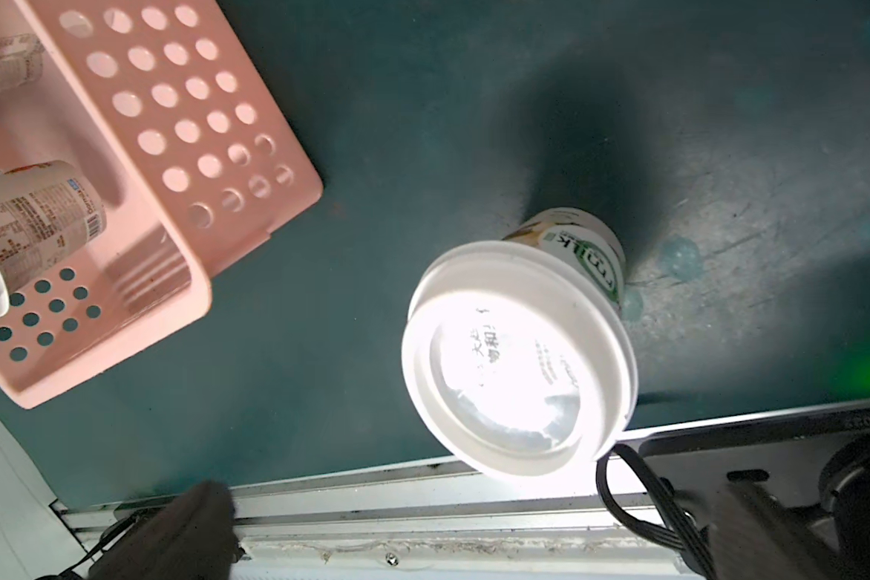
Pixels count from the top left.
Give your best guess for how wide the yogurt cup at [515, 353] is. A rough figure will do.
7 centimeters.

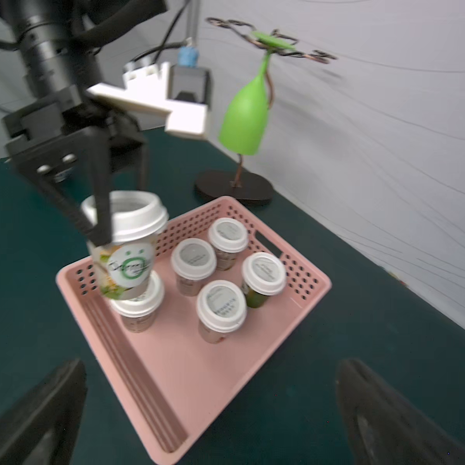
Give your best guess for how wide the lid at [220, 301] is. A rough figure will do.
7 centimeters.

